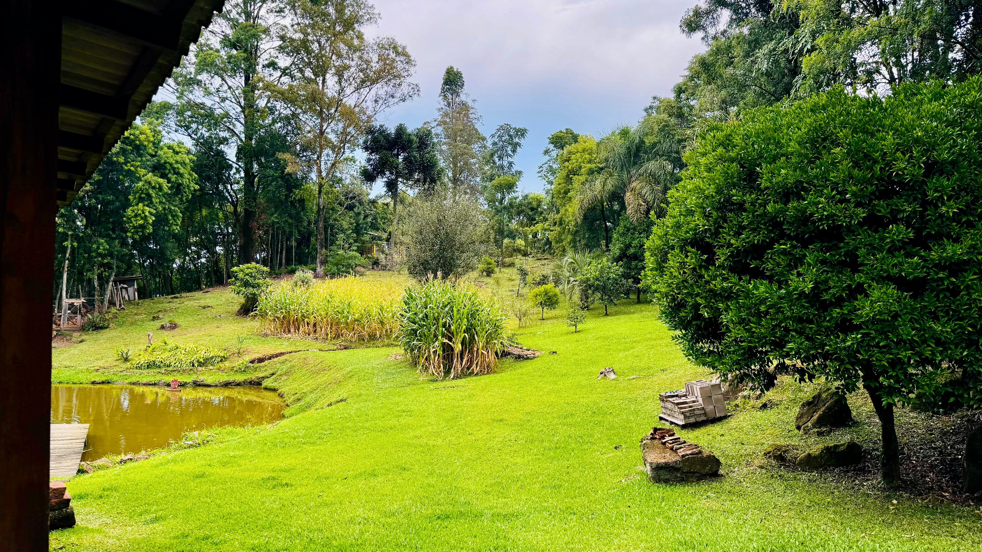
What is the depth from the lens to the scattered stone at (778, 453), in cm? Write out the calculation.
Opposite edges: (763, 451), (797, 455)
Real size across the view ≈ 33.7 cm
Size in the image = sqrt((797 - 763)^2 + (455 - 451)^2) = 34 px
Focal length ≈ 500 px
Depth = focal length * real size / size in the image = 500 * 33.7 / 34 = 495.6 cm
